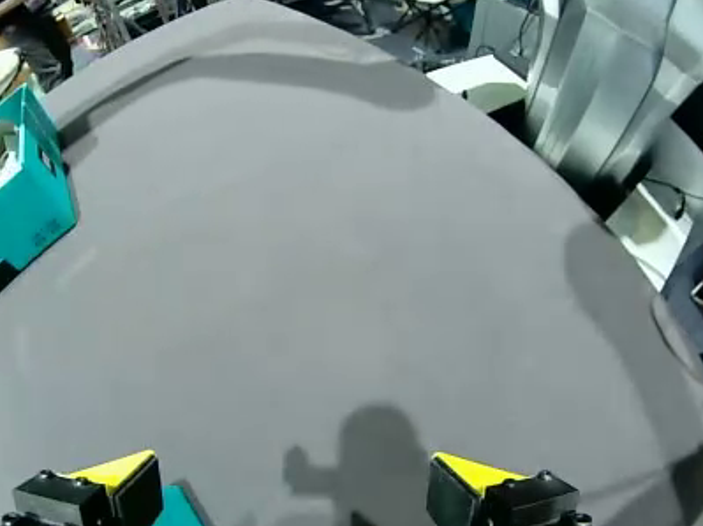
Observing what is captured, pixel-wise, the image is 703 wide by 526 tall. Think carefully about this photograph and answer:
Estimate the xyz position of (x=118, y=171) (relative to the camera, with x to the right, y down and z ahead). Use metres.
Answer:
(-0.352, -0.158, 0.488)

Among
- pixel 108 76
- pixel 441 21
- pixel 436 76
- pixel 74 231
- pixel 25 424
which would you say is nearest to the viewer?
pixel 25 424

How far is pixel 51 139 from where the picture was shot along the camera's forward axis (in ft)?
1.634

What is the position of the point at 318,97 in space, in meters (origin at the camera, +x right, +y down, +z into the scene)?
(-0.046, -0.266, 0.552)

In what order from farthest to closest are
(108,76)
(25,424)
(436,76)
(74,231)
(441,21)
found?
1. (441,21)
2. (436,76)
3. (108,76)
4. (74,231)
5. (25,424)

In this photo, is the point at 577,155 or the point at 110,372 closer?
the point at 110,372

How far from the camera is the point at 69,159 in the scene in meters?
0.518

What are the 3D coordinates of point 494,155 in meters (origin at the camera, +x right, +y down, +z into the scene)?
(0.204, -0.159, 0.493)

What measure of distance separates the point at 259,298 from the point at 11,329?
0.381m

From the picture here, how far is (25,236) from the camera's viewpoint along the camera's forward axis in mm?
376

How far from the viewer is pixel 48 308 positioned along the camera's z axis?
0.373m

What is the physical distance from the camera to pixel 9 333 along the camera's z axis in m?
0.353

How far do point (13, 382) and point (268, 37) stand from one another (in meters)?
0.774

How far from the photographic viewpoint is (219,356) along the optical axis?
0.349m

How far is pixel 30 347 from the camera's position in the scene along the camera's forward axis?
34.5 centimetres

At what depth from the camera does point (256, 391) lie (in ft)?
1.091

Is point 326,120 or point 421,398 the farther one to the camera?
point 326,120

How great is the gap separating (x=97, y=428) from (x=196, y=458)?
12.7 centimetres

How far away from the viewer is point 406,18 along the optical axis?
2.225 m

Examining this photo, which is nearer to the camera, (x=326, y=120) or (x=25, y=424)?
(x=25, y=424)

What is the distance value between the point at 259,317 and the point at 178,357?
0.096 metres

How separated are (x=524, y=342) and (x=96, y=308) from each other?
1.622 feet

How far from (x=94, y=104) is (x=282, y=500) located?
2.651 ft
